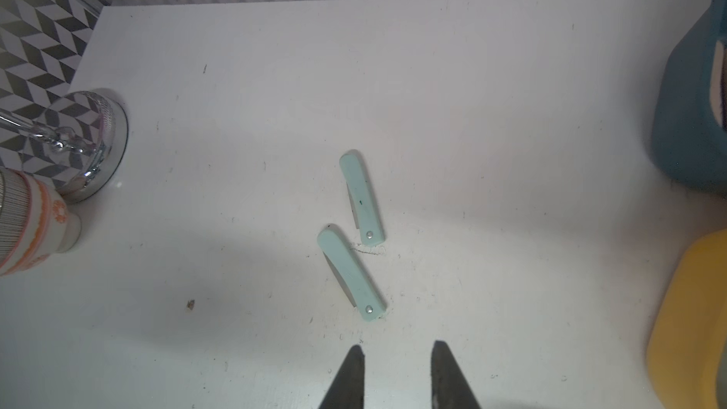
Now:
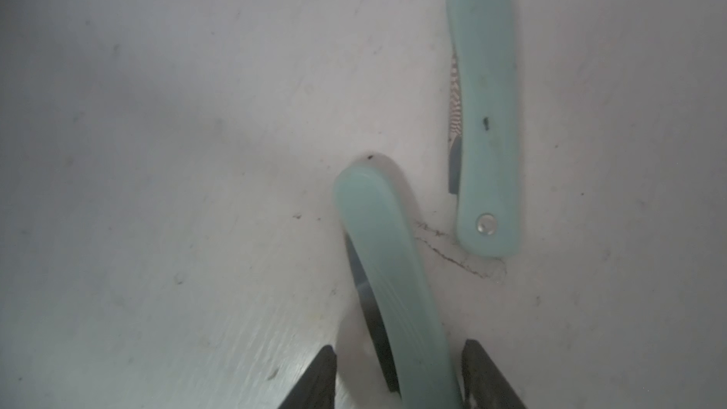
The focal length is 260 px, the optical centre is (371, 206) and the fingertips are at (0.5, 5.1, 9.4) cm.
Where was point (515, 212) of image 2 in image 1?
[378, 227]
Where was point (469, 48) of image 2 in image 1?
[349, 181]
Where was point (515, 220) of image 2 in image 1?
[378, 230]
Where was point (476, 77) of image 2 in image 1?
[354, 188]
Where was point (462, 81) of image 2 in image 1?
[350, 191]
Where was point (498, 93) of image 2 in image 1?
[363, 191]
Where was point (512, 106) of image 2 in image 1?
[369, 193]
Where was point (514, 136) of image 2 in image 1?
[371, 202]
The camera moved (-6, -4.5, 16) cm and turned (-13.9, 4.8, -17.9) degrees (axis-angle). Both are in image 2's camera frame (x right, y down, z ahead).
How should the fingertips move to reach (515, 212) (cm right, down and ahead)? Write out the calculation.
Match in image 1: (378, 227)
Lens distortion: small
Corrected for the turn = (378, 227) rotated by (13.9, -4.8, 17.9) degrees = (359, 162)
Disparity in x = 359 - 515 = -156 px
Pixels from centre = 359 - 371 = -12 px
Depth = (focal length * move right - pixels from centre * move ahead) / disparity = (260 * (-6) - (-12) * 16) / (-156) = (-1560 - (-192)) / (-156) = -1368 / (-156) = 8.8 cm
Right of the camera = (x - centre x) * depth / focal length = (515 - 371) * 8.8 / 260 = 4.9 cm
Down from the camera = (y - centre y) * depth / focal length = (212 - 206) * 8.8 / 260 = 0.2 cm
Offset = (right, down, depth) - fingertips = (4.9, 0.2, 8.8) - (0.5, 5.1, 9.4) = (4.4, -4.9, -0.6) cm
Between the fingers? no
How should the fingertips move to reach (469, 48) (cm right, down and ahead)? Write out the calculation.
Match in image 1: (349, 181)
Lens distortion: small
Corrected for the turn = (349, 181) rotated by (13.9, -4.8, 17.9) degrees = (345, 105)
Disparity in x = 345 - 469 = -124 px
Pixels from centre = 345 - 371 = -26 px
Depth = (focal length * move right - pixels from centre * move ahead) / disparity = (260 * (-6) - (-26) * 16) / (-124) = (-1560 - (-416)) / (-124) = -1144 / (-124) = 9.2 cm
Right of the camera ~ 3.5 cm
Down from the camera ~ -5.2 cm
Offset = (right, down, depth) - fingertips = (3.5, -5.2, 9.2) - (0.5, 5.1, 9.4) = (3.0, -10.3, -0.2) cm
Between the fingers? no
